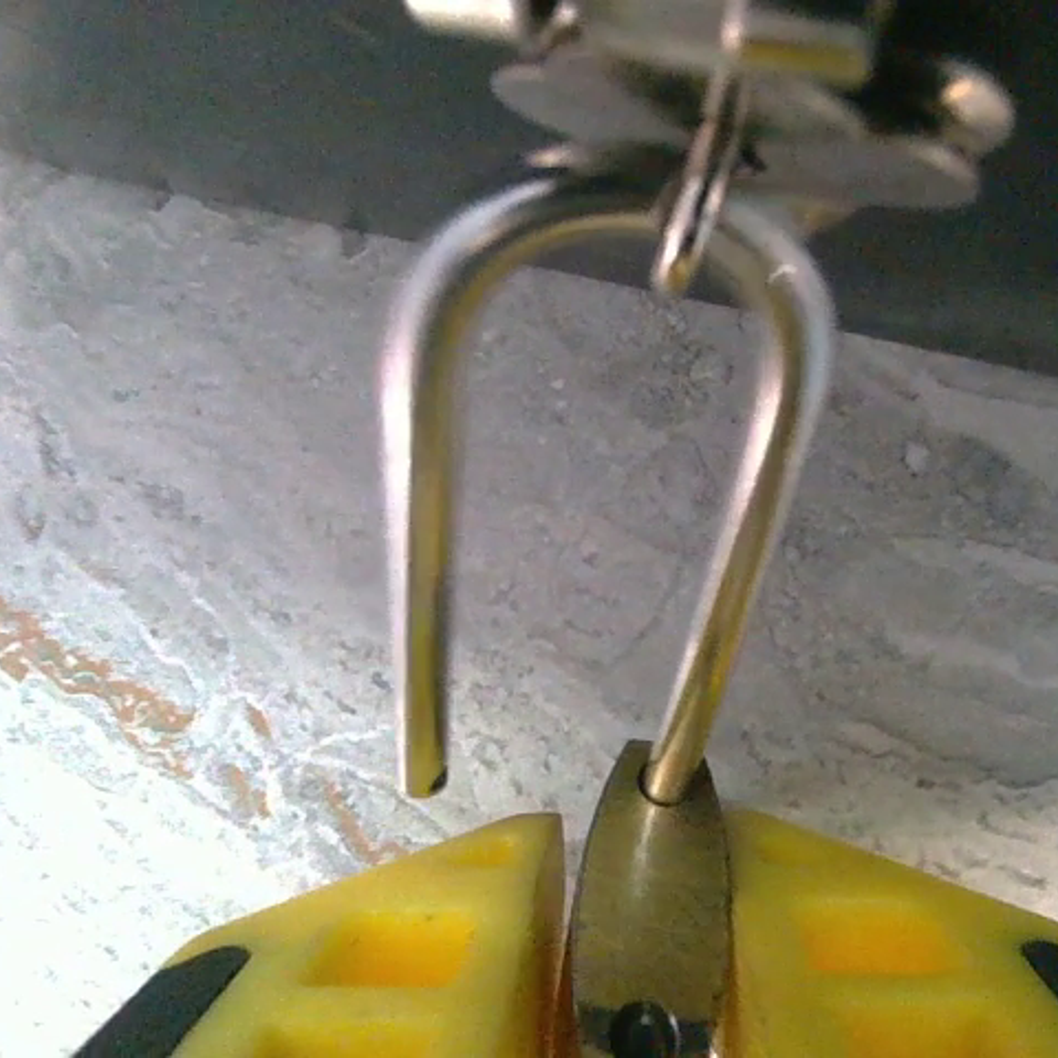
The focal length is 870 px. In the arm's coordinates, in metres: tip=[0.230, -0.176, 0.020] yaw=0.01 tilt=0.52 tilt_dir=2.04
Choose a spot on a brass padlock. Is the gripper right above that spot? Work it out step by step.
Brass padlock: at (651, 926)
Going straight down, the gripper lands at: (629, 855)
Error right in the image ≈ 0.007 m
Error up in the image ≈ 0.001 m
Image right, in the arm's axes = (cos(yaw), sin(yaw)) = (cos(0.01), sin(0.01)) = (1.000, 0.010)
Image up, in the arm's axes = (-sin(yaw), cos(yaw)) = (-0.010, 1.000)
Move = error right * image right + error up * image up = 0.007 * (1.000, 0.010) + 0.001 * (-0.010, 1.000) = (0.007, 0.001) m
Target = tip + move = (0.230, -0.176) + (0.007, 0.001) = (0.237, -0.175) m
Length of the move = sqrt(0.007^2 + 0.001^2) = 0.007 m
Lined up (within 0.02 m)? 0.007 < 0.02, so yes
